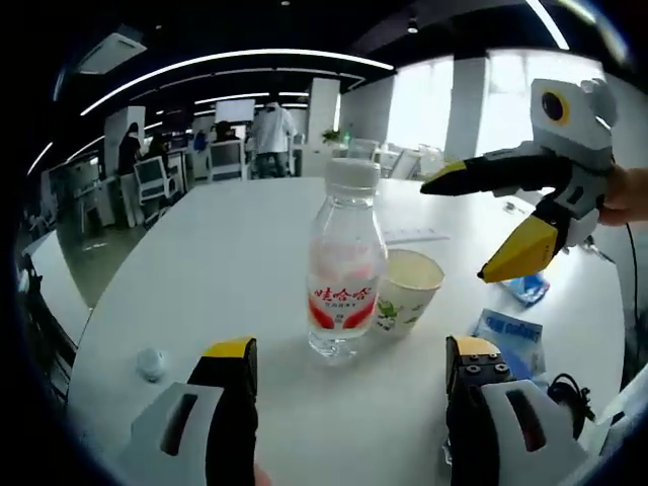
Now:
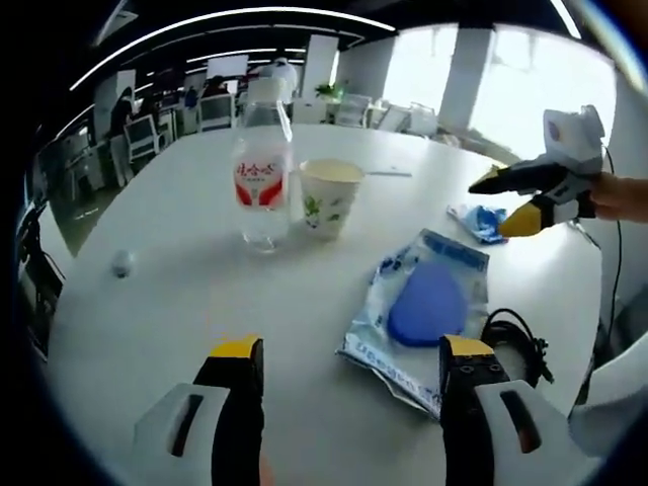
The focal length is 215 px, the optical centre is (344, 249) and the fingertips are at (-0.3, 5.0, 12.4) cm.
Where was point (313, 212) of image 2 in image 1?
[389, 315]
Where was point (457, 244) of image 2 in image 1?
[515, 320]
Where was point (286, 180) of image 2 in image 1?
[376, 299]
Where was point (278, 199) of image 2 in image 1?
[366, 321]
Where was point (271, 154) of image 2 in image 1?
[367, 277]
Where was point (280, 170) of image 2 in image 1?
[374, 292]
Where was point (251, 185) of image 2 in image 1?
[337, 311]
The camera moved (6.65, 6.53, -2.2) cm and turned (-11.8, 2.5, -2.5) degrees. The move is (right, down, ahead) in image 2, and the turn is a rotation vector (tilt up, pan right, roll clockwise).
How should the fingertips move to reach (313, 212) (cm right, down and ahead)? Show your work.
In image 1: (389, 315)
Lens distortion: small
Corrected for the turn = (389, 315) rotated by (11.8, -2.5, 2.5) degrees = (376, 270)
Shift in x = 376 - 313 = 63 px
Pixels from centre = 376 - 344 = 32 px
Depth = (focal length * move right - pixels from centre * move ahead) / shift = (215 * 6.65 - 32 * (-2.2)) / 63 = (1429.75 - (-70.4)) / 63 = 1500.15 / 63 = 23.8 cm
Right of the camera = (x - centre x) * depth / focal length = (313 - 344) * 23.8 / 215 = -3.4 cm
Down from the camera = (y - centre y) * depth / focal length = (212 - 249) * 23.8 / 215 = -4.1 cm
From the fingertips = (right, down, depth) - fingertips = (-3.4, -4.1, 23.8) - (-0.3, 5.0, 12.4) = (-3.1, -9.1, 11.4) cm
Would closing now pinch that exact spot? no
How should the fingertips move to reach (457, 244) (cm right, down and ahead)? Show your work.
In image 1: (515, 320)
Lens distortion: too large to triangulate
Depth by eye ~ 25.2 cm
Right of the camera ~ 14.5 cm
Down from the camera ~ -0.6 cm
From the fingertips = (right, down, depth) - fingertips = (14.5, -0.6, 25.2) - (-0.3, 5.0, 12.4) = (14.8, -5.6, 12.8) cm
Would closing now pinch that exact spot? no
